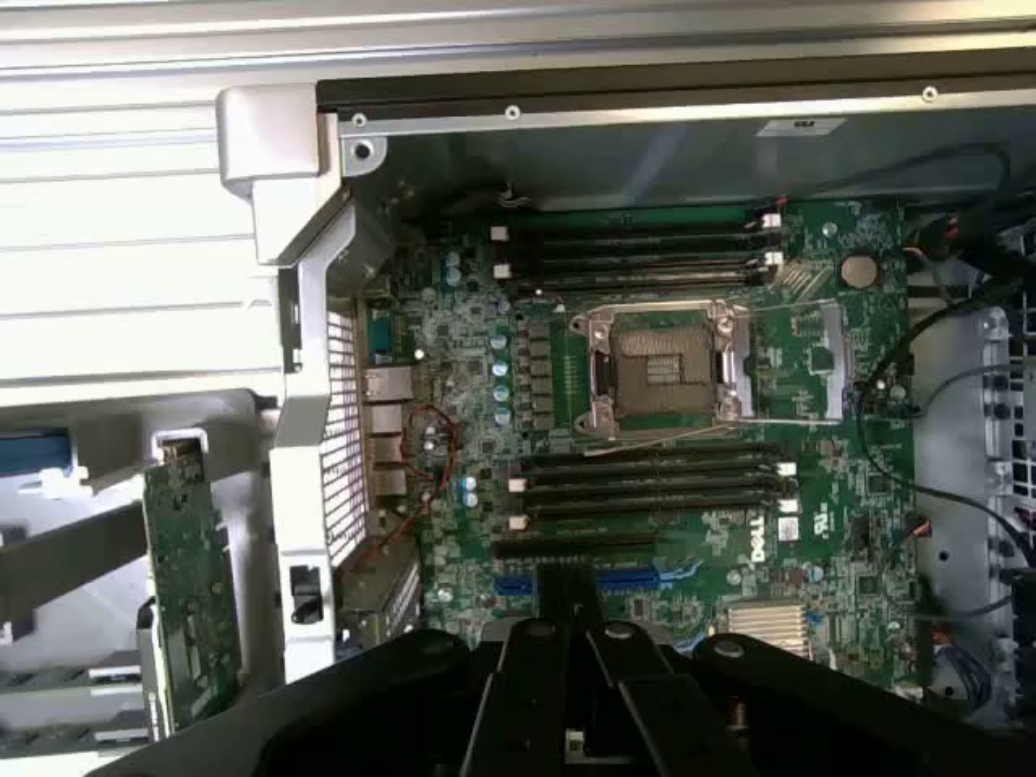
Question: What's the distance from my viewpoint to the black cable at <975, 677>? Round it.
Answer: About 36 centimeters

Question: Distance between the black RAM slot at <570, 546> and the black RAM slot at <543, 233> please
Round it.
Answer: About 18 centimeters

